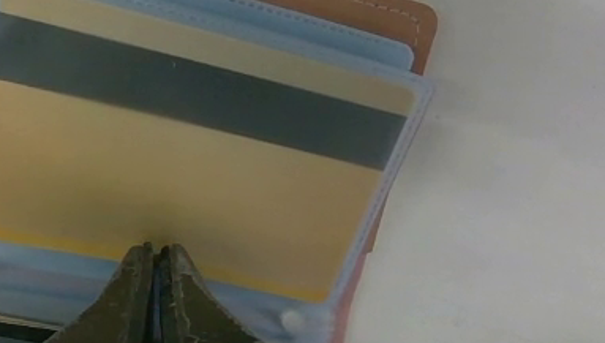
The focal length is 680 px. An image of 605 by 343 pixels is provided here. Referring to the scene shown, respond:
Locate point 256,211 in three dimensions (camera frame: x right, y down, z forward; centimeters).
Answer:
(-1.0, 0.8, 14.7)

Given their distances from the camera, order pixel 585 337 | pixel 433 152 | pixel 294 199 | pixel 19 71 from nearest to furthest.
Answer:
pixel 19 71, pixel 294 199, pixel 433 152, pixel 585 337

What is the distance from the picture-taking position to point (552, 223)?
0.19 metres

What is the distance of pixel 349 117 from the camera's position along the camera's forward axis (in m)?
0.14

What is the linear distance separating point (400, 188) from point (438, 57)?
0.105ft

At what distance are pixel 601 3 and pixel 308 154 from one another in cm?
8.9

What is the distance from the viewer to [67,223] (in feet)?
0.44

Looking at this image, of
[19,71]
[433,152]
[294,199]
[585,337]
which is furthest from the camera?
[585,337]

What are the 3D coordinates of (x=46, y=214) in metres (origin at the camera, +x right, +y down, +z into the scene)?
(-0.052, 0.009, 0.133)

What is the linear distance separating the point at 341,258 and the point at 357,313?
2.2 centimetres

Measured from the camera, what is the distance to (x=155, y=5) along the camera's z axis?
5.15 inches

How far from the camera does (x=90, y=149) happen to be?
0.431 ft

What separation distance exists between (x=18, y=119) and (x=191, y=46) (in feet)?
0.12

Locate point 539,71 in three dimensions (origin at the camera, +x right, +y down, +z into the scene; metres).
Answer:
(0.056, -0.024, 0.181)

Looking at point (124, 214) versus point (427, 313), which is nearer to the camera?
point (124, 214)

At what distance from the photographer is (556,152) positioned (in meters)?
0.19

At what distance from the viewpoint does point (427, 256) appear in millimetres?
177

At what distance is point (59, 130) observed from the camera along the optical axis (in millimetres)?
128

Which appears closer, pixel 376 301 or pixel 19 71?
pixel 19 71

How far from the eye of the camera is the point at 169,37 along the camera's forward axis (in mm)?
128

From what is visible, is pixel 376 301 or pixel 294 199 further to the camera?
pixel 376 301

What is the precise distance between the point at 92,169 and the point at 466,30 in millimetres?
95
